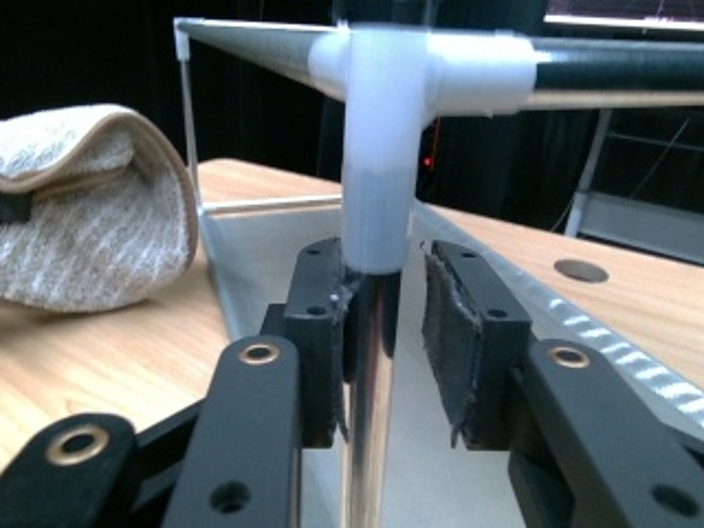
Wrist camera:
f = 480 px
Compute the depth of the spot at (487, 210) in camera coordinates. Answer in centimeters. -> 172.1 centimetres from the camera.
Where along the depth axis is the spot at (322, 377), counting from the camera, in centimeters? -> Roughly 7.8 centimetres from the viewpoint.
Say which is more distant from the camera: the spot at (687, 201) or the spot at (205, 485). -> The spot at (687, 201) is deeper.
Could you estimate how far the spot at (324, 161) is from the camera, in centimeters? -> It's roughly 158.1 centimetres from the lens.
Which would the camera see as farther away: the spot at (199, 471) or the spot at (500, 346)? -> The spot at (500, 346) is farther.
